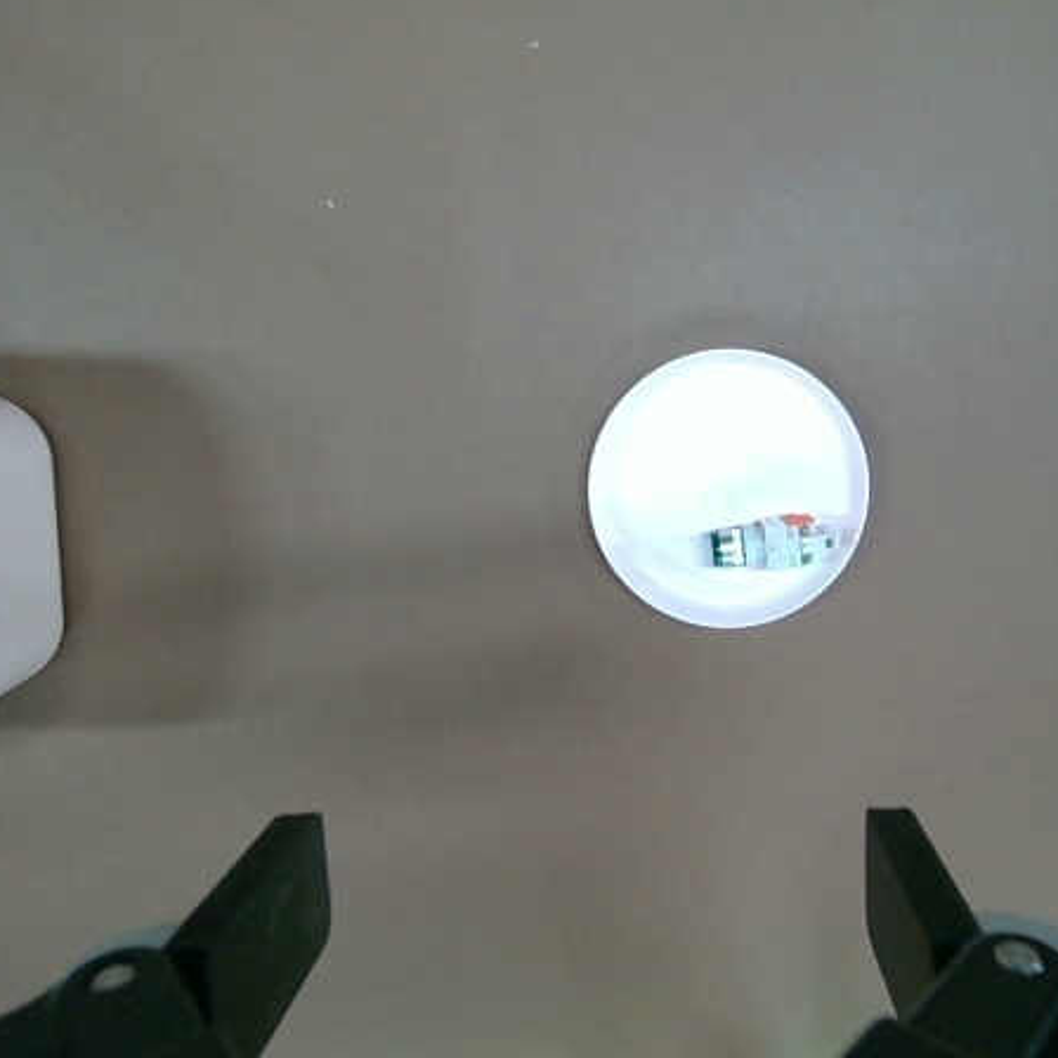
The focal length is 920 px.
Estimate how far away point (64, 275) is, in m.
0.600
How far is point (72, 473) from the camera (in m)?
0.615
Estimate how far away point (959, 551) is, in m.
0.625
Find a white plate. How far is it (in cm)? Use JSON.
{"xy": [728, 438], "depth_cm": 61.2}
